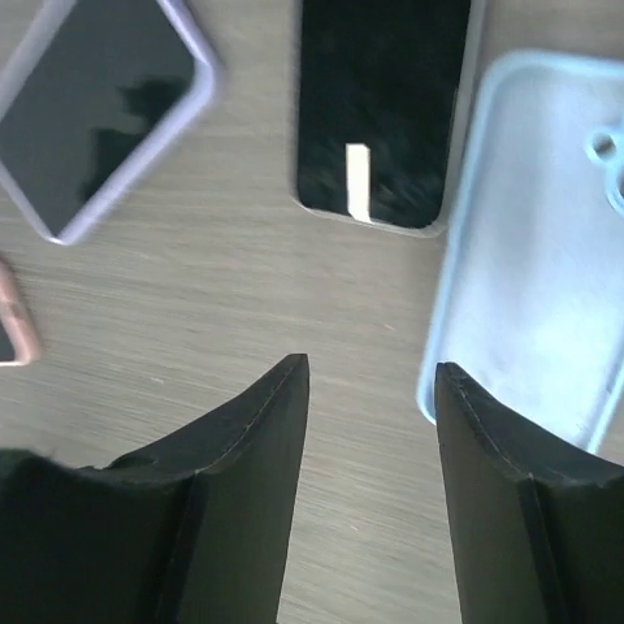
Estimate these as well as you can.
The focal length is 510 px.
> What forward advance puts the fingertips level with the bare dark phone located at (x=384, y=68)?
approximately 105 millimetres
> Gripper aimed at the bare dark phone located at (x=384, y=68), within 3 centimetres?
no
